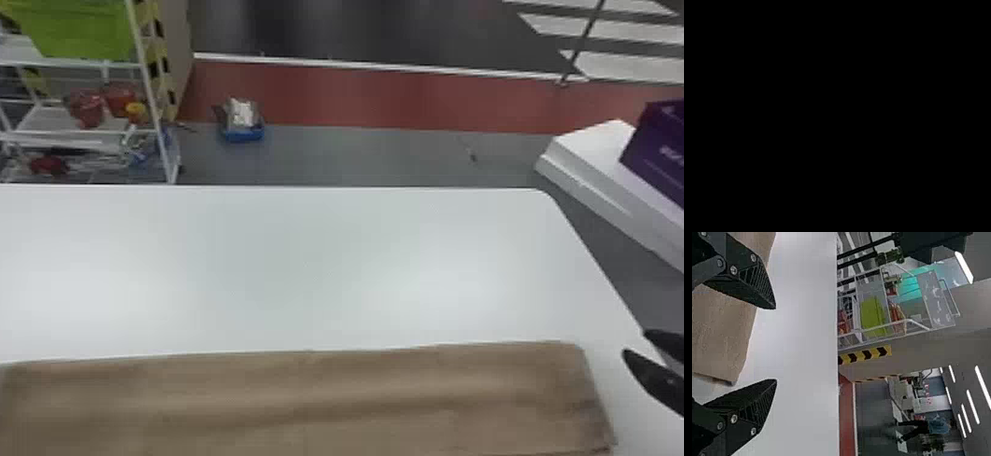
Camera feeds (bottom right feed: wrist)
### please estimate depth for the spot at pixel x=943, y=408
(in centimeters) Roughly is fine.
roughly 1208 centimeters

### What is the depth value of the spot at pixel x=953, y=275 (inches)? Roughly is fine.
roughly 102 inches

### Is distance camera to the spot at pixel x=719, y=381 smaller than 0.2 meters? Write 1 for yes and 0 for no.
0

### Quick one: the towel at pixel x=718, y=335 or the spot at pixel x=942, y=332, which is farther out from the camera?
the spot at pixel x=942, y=332

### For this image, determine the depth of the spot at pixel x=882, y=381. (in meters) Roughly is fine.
roughly 5.72 meters

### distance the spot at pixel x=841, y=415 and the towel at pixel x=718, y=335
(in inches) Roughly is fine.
roughly 100 inches

